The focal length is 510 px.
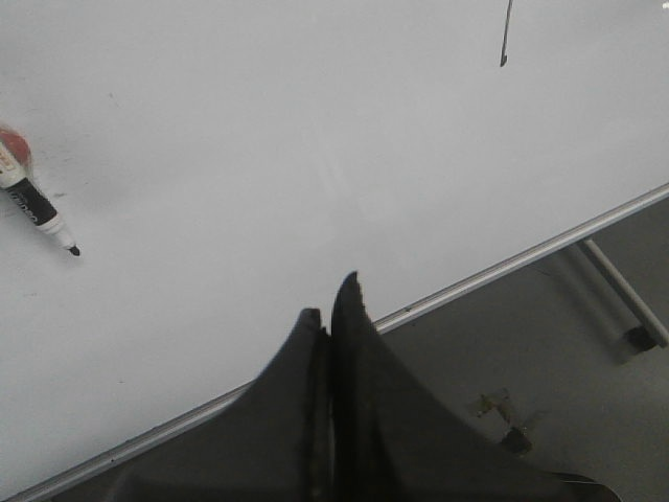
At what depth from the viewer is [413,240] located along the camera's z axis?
0.451 m

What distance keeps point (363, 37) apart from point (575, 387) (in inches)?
42.10

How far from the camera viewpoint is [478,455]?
6.5cm

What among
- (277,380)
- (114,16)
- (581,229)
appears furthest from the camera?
(581,229)

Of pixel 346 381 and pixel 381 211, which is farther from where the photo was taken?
pixel 381 211

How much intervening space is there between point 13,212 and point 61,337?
9.7cm

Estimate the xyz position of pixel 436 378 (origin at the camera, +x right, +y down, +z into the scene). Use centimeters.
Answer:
(22.7, 33.7, 115.3)

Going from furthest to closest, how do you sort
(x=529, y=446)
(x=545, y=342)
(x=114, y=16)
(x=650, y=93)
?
(x=545, y=342)
(x=529, y=446)
(x=650, y=93)
(x=114, y=16)

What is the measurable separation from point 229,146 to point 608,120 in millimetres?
351

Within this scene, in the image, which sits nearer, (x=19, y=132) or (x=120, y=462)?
(x=19, y=132)

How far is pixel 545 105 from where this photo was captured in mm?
442

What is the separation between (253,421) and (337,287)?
37.0 centimetres

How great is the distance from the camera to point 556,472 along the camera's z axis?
106.6 cm

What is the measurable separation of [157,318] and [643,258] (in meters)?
1.282

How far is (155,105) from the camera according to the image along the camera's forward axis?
324 mm

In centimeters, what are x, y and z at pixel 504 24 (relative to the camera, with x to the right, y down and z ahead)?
(12.9, -15.5, 39.5)

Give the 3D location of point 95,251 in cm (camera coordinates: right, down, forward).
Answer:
(-16.1, 1.6, 34.7)

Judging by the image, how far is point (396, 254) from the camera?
45.0 cm

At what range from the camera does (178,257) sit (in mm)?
372

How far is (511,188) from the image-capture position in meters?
0.469

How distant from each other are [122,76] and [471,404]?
3.410 ft

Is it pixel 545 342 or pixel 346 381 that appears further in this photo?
pixel 545 342

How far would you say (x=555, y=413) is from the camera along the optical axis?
1.126 m
